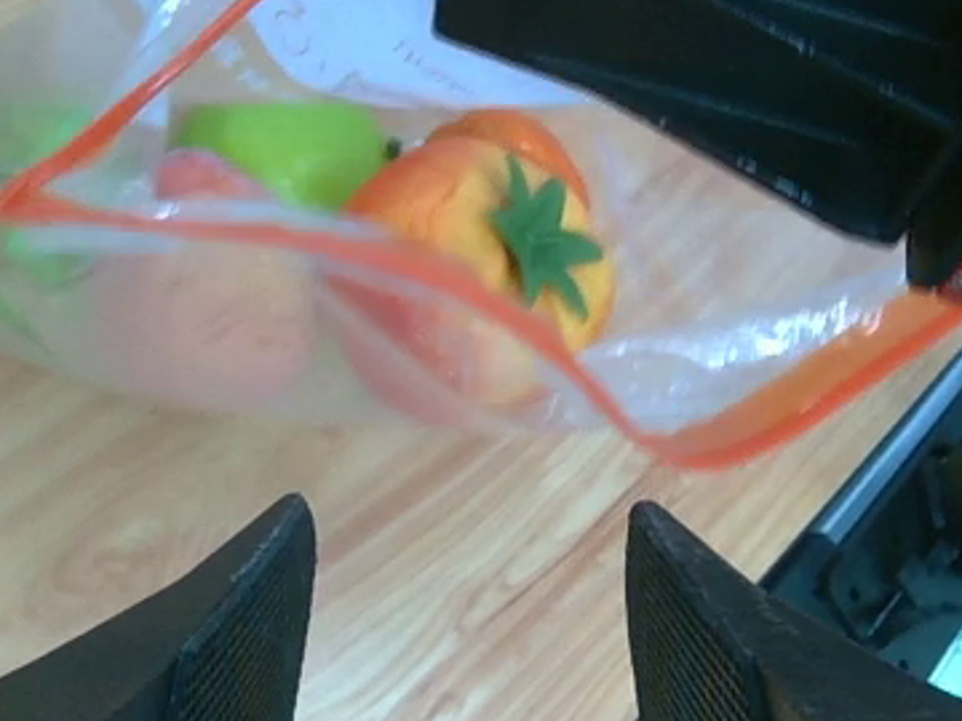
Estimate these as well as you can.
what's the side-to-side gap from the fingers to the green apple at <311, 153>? 4.6 cm to the left
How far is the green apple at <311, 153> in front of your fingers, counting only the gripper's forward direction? 16.4 cm
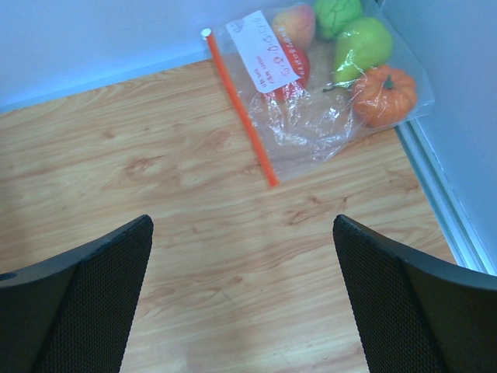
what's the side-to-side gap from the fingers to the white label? 2.9 cm to the right
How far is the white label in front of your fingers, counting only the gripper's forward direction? 29.1 cm
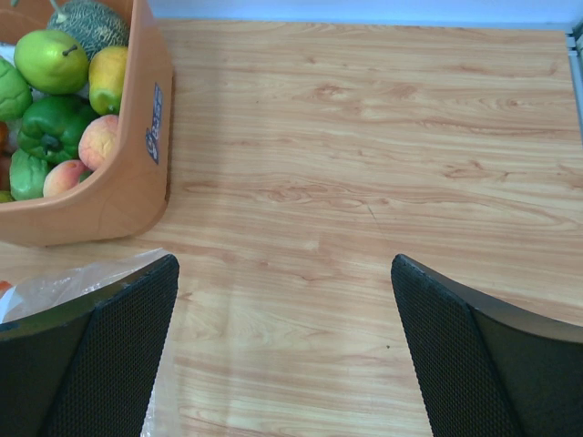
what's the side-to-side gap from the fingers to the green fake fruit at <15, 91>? 30.1 cm to the left
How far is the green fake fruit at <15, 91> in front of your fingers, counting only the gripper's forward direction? 27.5 cm
